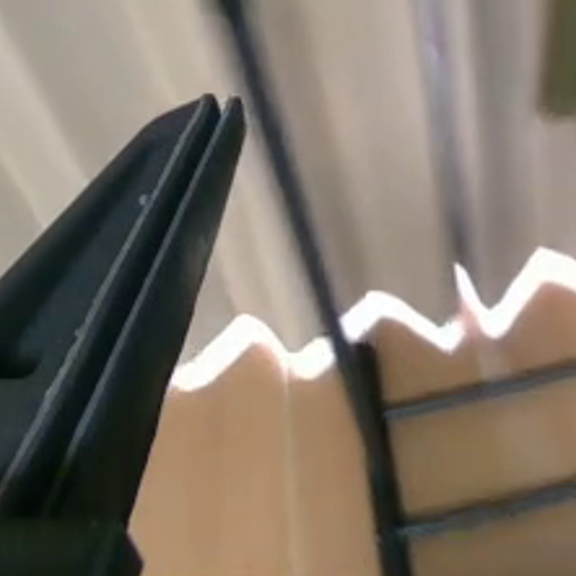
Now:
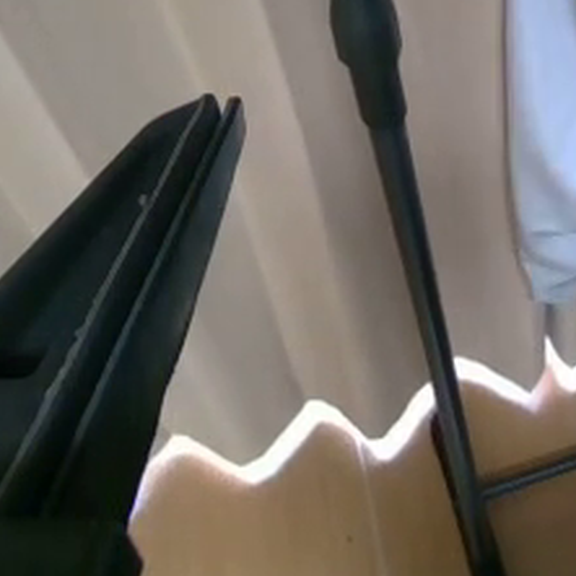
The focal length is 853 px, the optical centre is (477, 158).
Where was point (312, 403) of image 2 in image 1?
[243, 317]
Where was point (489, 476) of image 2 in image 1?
[397, 399]
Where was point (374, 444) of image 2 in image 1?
[296, 359]
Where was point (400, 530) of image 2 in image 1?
[312, 443]
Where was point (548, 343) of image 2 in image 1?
[467, 290]
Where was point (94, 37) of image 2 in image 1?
out of view
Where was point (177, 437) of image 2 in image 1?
hidden
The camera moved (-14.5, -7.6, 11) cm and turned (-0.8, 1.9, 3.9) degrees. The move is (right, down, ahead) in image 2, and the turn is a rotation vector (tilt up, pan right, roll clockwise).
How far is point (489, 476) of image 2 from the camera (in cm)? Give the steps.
In image 1: (397, 399)
Lens distortion: small
Corrected for the turn = (397, 399) rotated by (0.8, -1.9, -3.9) degrees = (385, 393)
Parallax in x = 385 − 489 = -104 px
Pixels from centre = 385 − 477 = -92 px
Depth = (focal length × move right − pixels from centre × move ahead) ÷ parallax = (853 × (-14.5) − (-92) × 11) ÷ (-104) = (-12368.5 − (-1012)) ÷ (-104) = -11356.5 ÷ (-104) = 109.2 cm
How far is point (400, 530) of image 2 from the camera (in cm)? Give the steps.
In image 1: (312, 443)
Lens distortion: small
Corrected for the turn = (312, 443) rotated by (0.8, -1.9, -3.9) degrees = (303, 443)
Parallax in x = 303 − 400 = -97 px
Pixels from centre = 303 − 477 = -174 px
Depth = (focal length × move right − pixels from centre × move ahead) ÷ parallax = (853 × (-14.5) − (-174) × 11) ÷ (-97) = (-12368.5 − (-1914)) ÷ (-97) = -10454.5 ÷ (-97) = 107.8 cm
